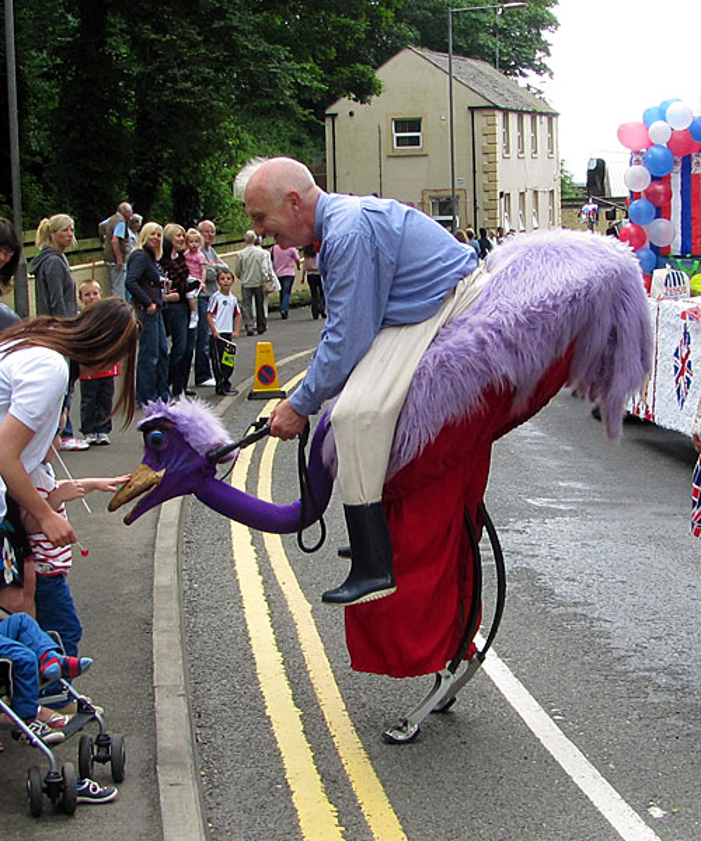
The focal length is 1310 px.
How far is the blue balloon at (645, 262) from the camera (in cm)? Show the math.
Opposite edges: (642, 248), (652, 274)
Physical size ≈ 34.6 cm
Apparent size = √((652 - 642)² + (274 - 248)²) = 28 px
Distance from the camera = focal length · physical size / apparent size = 1310 · 34.6 / 28 = 1618.8 cm
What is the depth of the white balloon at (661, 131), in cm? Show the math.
Opposite edges: (661, 120), (661, 145)
Physical size ≈ 31.4 cm
Apparent size = 145 - 120 = 25 px
Distance from the camera = focal length · physical size / apparent size = 1310 · 31.4 / 25 = 1645.4 cm
